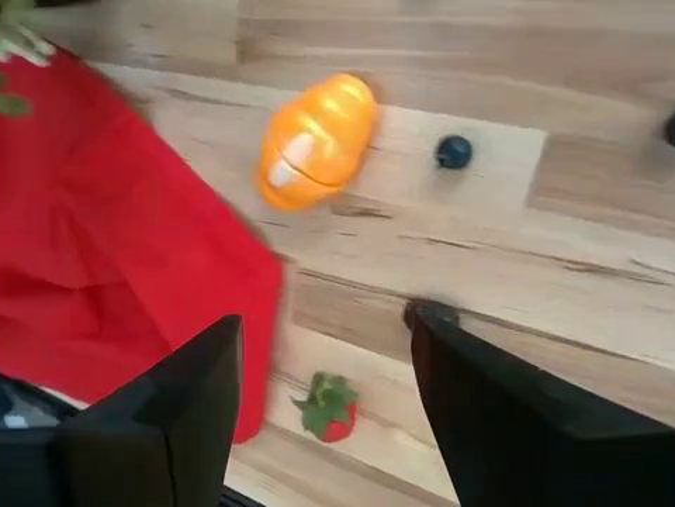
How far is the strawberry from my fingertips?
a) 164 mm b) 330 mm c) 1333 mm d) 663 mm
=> a)
